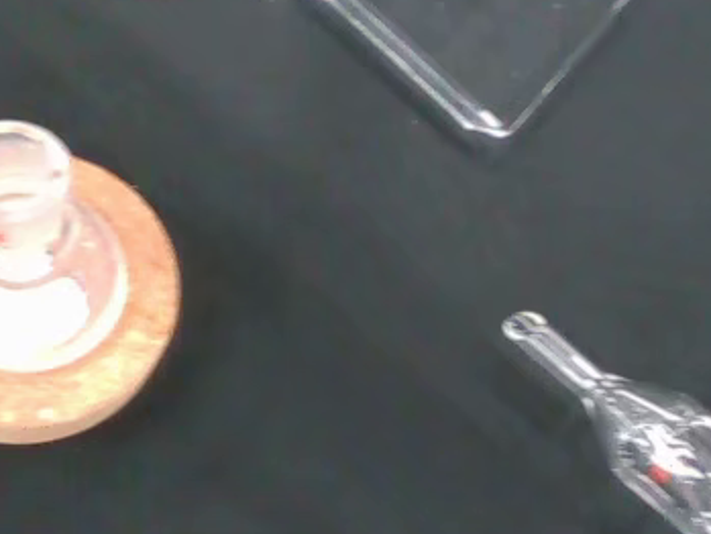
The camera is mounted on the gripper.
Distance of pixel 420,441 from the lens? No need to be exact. 39 centimeters
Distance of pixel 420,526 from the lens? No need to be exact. 39 centimeters
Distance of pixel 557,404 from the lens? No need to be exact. 41 centimeters
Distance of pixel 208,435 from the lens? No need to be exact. 38 centimeters
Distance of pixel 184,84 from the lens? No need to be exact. 41 centimeters
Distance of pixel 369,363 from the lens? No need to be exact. 40 centimeters
